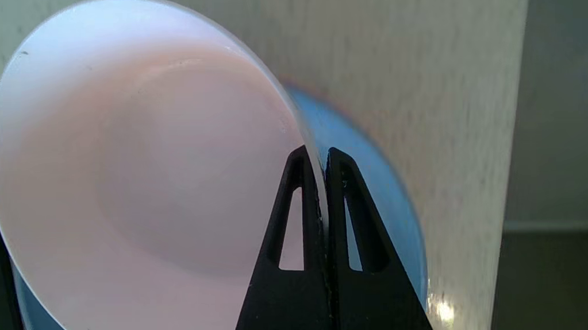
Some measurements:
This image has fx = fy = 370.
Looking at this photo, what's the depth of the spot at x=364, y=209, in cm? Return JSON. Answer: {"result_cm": 10.9}
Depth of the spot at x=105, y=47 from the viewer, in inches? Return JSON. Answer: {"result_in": 6.4}
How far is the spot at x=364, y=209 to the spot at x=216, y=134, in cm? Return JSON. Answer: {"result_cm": 11.0}
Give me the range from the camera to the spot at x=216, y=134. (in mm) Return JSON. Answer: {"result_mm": 196}
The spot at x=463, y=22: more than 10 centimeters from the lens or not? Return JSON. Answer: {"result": true}
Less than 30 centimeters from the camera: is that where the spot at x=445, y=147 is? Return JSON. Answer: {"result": true}
